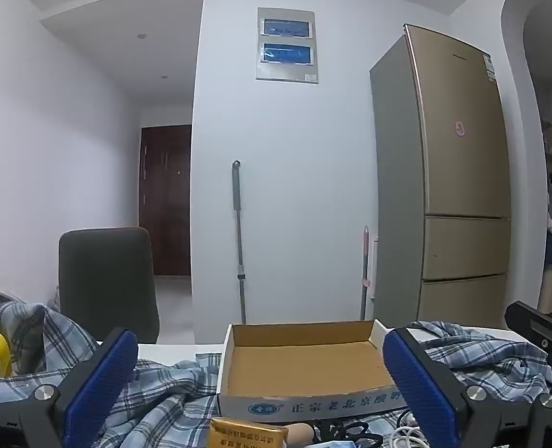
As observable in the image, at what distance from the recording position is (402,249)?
1211 mm

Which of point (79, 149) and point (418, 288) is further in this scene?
point (79, 149)

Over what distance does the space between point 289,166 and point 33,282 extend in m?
1.928

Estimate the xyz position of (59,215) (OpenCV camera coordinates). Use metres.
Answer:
(-1.766, -0.104, 1.953)

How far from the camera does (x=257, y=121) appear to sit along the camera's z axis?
4.648 ft

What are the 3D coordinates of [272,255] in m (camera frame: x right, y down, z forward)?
(-0.019, 0.154, 1.446)

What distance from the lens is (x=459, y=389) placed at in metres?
0.063

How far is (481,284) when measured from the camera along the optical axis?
40.67 inches

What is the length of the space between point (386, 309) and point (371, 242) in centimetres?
36.0

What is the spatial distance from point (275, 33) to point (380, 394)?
5.506ft

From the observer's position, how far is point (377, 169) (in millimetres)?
1480

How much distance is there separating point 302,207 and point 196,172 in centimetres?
55.0

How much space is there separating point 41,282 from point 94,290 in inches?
53.56

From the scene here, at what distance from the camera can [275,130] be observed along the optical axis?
56.20 inches

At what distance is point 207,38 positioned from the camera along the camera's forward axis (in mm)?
1362

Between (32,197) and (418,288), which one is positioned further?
(32,197)

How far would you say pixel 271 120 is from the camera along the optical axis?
1.424m

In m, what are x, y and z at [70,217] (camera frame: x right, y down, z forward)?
(-1.792, -0.083, 2.148)

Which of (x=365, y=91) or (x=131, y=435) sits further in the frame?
(x=365, y=91)

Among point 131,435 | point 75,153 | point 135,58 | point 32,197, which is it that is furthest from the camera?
point 135,58

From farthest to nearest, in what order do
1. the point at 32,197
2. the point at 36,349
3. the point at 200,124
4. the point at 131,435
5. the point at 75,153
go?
the point at 75,153 → the point at 32,197 → the point at 200,124 → the point at 36,349 → the point at 131,435

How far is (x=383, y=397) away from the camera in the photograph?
0.878 feet

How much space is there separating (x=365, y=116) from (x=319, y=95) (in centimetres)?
26.4
